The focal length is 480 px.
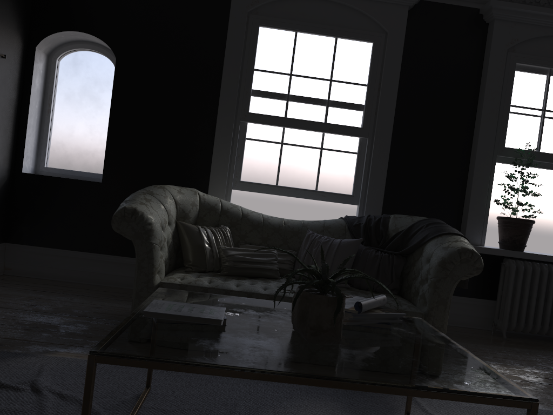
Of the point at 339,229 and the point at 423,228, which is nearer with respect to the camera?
the point at 423,228

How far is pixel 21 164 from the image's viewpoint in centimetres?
501

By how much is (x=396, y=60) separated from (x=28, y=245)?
14.2 feet

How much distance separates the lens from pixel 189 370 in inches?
58.9

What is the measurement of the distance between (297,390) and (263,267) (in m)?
1.32

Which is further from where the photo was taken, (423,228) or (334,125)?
(334,125)

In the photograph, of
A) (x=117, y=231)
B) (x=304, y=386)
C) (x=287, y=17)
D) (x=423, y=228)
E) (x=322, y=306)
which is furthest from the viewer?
(x=287, y=17)

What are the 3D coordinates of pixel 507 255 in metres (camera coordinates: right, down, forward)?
(2.41, 0.40, 5.00)

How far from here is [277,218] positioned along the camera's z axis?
463cm

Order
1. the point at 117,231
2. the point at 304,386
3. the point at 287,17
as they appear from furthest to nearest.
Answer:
the point at 287,17, the point at 117,231, the point at 304,386

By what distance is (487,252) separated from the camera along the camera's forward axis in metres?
4.98

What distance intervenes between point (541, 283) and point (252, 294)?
326cm

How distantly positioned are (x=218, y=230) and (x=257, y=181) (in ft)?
3.49

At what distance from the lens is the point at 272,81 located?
5.03 m

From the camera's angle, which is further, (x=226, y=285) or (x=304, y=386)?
(x=226, y=285)

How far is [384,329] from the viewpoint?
2.24m

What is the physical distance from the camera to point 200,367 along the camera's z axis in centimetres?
150

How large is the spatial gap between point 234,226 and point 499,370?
99.0 inches

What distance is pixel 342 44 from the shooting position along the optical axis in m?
5.05

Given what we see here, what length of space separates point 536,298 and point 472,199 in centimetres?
123

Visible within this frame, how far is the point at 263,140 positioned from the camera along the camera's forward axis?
200 inches

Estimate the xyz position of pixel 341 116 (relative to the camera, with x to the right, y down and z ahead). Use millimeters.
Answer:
(690, -1060, 5075)

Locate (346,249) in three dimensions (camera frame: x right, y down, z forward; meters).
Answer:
(0.60, 0.28, 4.14)
